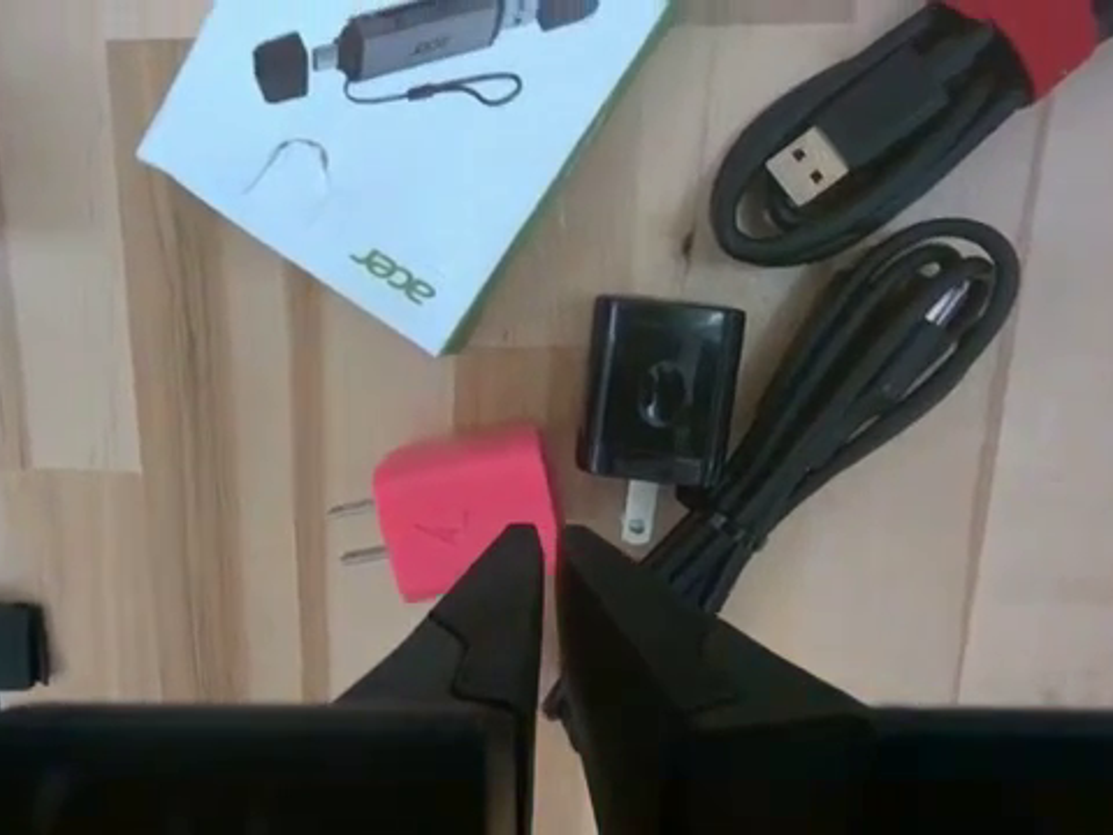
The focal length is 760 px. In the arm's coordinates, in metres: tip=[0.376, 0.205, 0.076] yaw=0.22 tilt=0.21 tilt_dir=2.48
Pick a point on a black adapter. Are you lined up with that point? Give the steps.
Black adapter: at (659, 393)
Going straight down, the gripper lands at: (562, 447)
Gap right in the picture ≈ 0.020 m
Gap up in the picture ≈ 0.014 m
Picture right, in the arm's axes = (cos(yaw), sin(yaw)) = (cos(0.22), sin(0.22)) = (0.976, 0.218)
Picture up, in the arm's axes = (-sin(yaw), cos(yaw)) = (-0.218, 0.976)
Move = gap right × picture right + gap up × picture up = 0.020 × (0.976, 0.218) + 0.014 × (-0.218, 0.976) = (0.016, 0.018) m
Goal = tip + move = (0.376, 0.205) + (0.016, 0.018) = (0.392, 0.223) m
Distance to move = √(0.016² + 0.018²) = 0.024 m
Lined up (within 0.02 m)? 0.024 ≥ 0.02, so no
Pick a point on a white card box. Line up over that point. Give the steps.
White card box: at (406, 140)
Going straight down, the gripper lands at: (562, 447)
Gap right in the picture ≈ -0.036 m
Gap up in the picture ≈ 0.068 m
Picture right, in the arm's axes = (cos(yaw), sin(yaw)) = (cos(0.22), sin(0.22)) = (0.976, 0.218)
Picture up, in the arm's axes = (-sin(yaw), cos(yaw)) = (-0.218, 0.976)
Move = gap right × picture right + gap up × picture up = -0.036 × (0.976, 0.218) + 0.068 × (-0.218, 0.976) = (-0.050, 0.059) m
Goal = tip + move = (0.376, 0.205) + (-0.050, 0.059) = (0.326, 0.264) m
Distance to move = √((-0.050)² + 0.059²) = 0.077 m
Lined up before the move (within 0.02 m)? 0.077 ≥ 0.02, so no
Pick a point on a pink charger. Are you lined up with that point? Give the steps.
Pink charger: at (455, 516)
Going straight down, the gripper lands at: (562, 447)
Gap right in the picture ≈ -0.022 m
Gap up in the picture ≈ -0.013 m
Picture right, in the arm's axes = (cos(yaw), sin(yaw)) = (cos(0.22), sin(0.22)) = (0.976, 0.218)
Picture up, in the arm's axes = (-sin(yaw), cos(yaw)) = (-0.218, 0.976)
Move = gap right × picture right + gap up × picture up = -0.022 × (0.976, 0.218) + (-0.013) × (-0.218, 0.976) = (-0.019, -0.017) m
Goal = tip + move = (0.376, 0.205) + (-0.019, -0.017) = (0.357, 0.188) m
Distance to move = √((-0.019)² + (-0.017)²) = 0.025 m
Lined up (within 0.02 m)? 0.025 ≥ 0.02, so no
